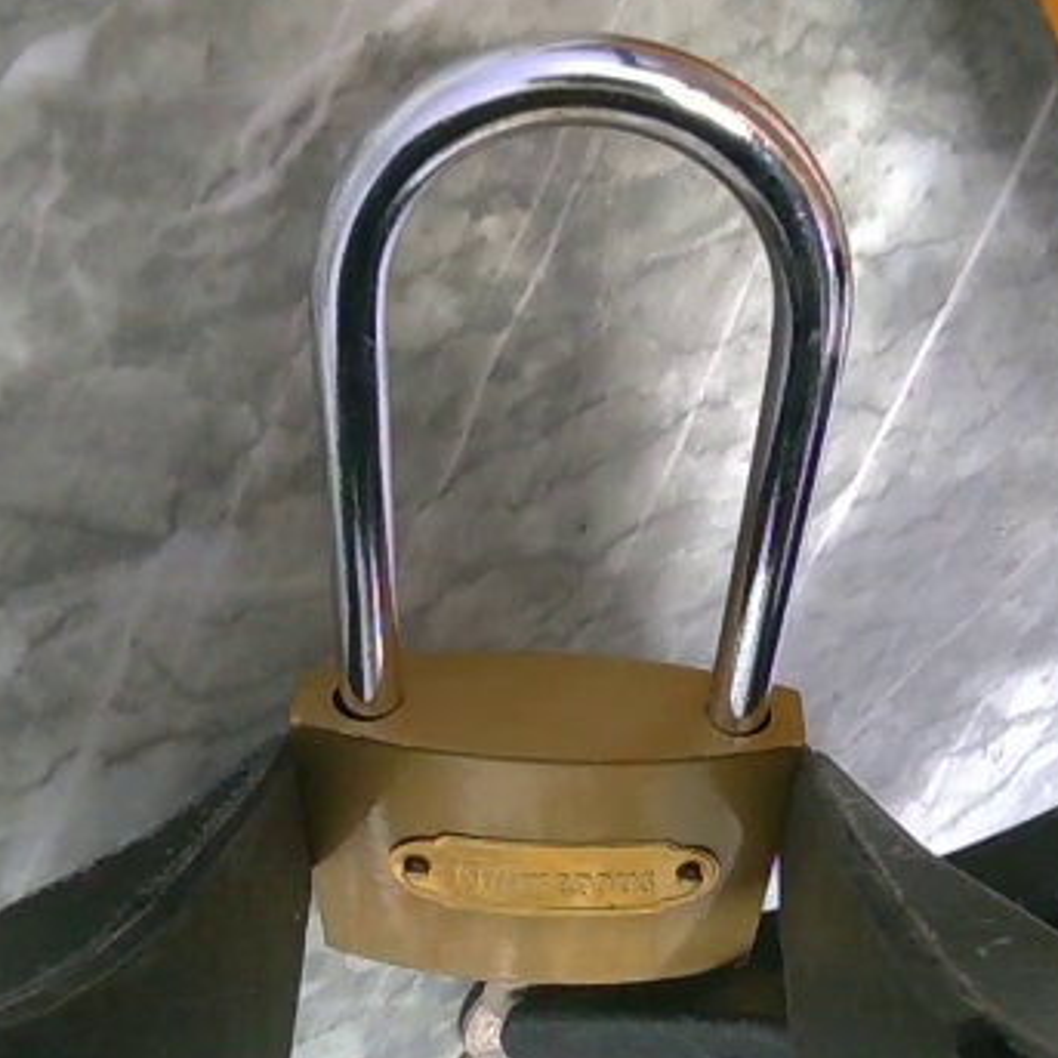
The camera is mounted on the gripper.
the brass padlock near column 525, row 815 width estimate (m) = 0.047
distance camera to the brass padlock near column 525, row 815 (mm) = 134
